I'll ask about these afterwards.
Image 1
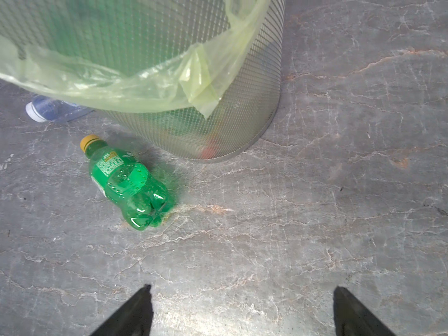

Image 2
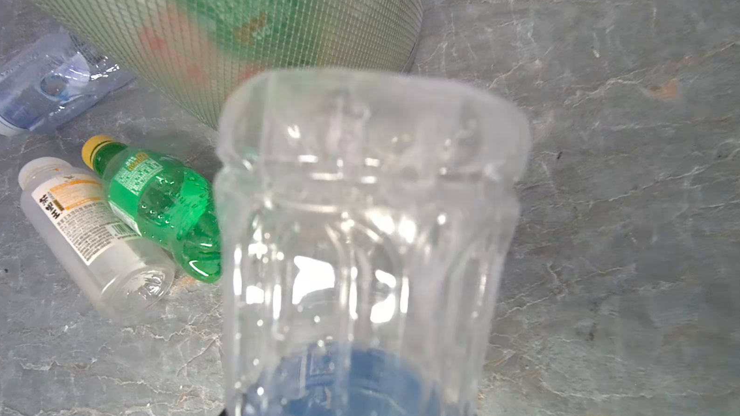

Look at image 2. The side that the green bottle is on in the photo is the left.
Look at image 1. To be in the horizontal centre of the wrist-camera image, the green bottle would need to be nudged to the right.
